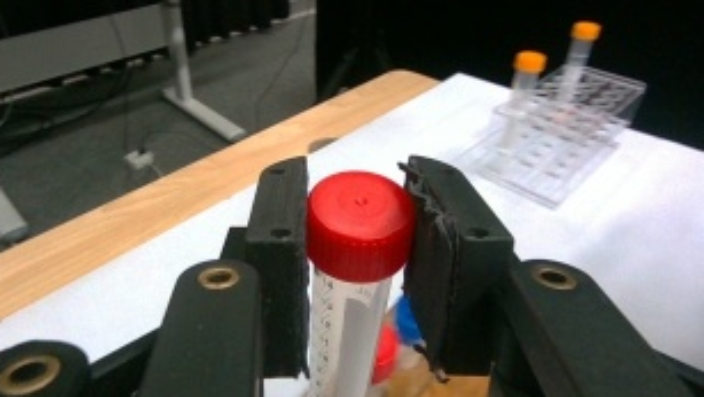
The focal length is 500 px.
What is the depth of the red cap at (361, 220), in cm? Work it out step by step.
Real size: about 2.0 cm
Endpoints: (361, 173), (361, 281)
Apparent size = 281 - 173 = 108 px
Distance from the camera = focal length * real size / apparent size = 500 * 2.0 / 108 = 9.3 cm
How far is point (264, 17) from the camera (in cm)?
262.6
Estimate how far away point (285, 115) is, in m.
1.902
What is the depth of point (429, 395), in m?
0.280
